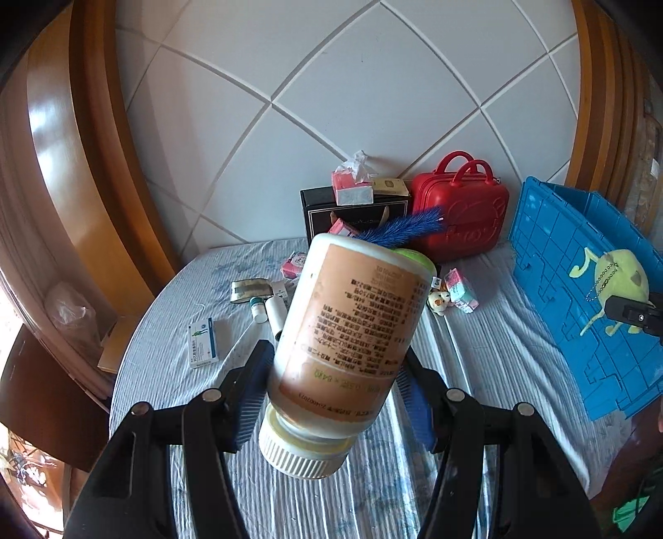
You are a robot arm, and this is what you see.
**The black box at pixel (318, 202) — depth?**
0.601 meters.

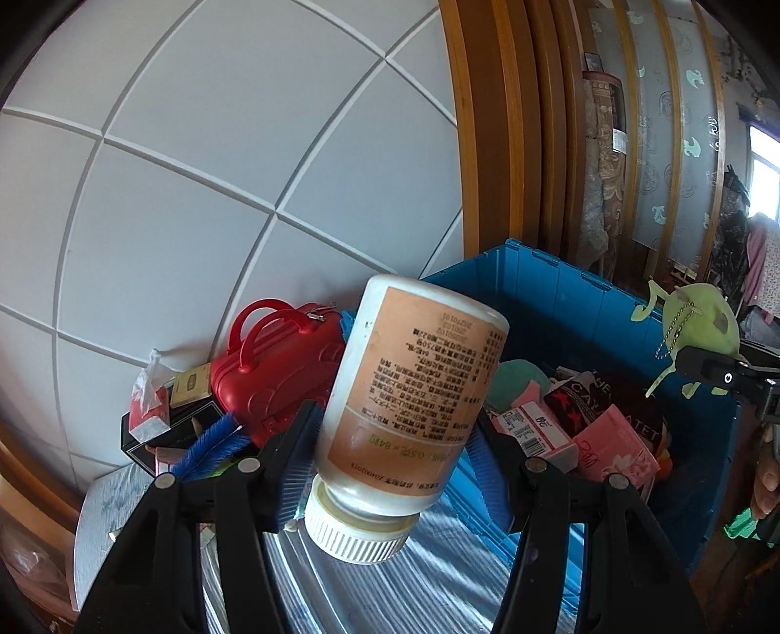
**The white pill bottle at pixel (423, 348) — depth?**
0.079 meters.

